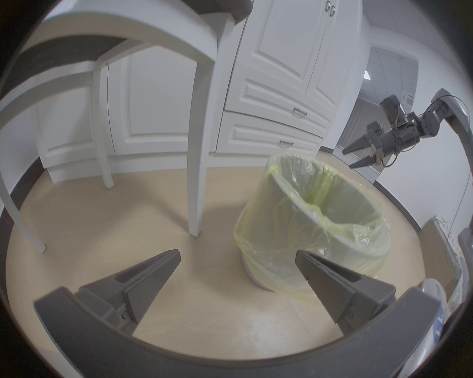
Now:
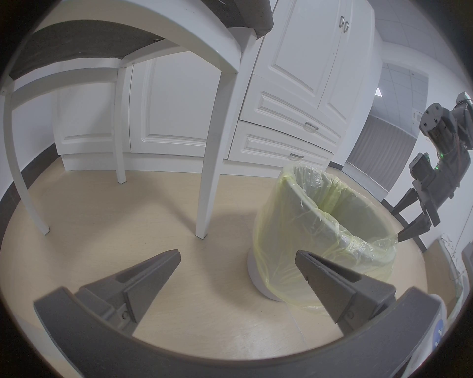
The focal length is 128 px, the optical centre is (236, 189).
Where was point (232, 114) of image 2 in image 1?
[213, 105]
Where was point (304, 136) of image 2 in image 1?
[292, 122]
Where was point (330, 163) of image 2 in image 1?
[321, 147]
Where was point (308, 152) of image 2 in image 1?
[297, 138]
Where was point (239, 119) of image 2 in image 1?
[224, 109]
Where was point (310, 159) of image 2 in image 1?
[300, 145]
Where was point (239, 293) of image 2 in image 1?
[238, 287]
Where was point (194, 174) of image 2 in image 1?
[181, 170]
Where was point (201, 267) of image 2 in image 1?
[198, 266]
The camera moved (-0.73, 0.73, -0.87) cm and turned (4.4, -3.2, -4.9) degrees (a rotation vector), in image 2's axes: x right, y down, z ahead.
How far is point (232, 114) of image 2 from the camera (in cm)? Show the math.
Match in image 1: (213, 105)
Lens distortion: too large to triangulate
Depth by eye ≈ 16.7 cm
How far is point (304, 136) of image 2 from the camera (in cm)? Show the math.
Match in image 1: (292, 122)
Lens distortion: too large to triangulate
Depth by eye ≈ 60.5 cm
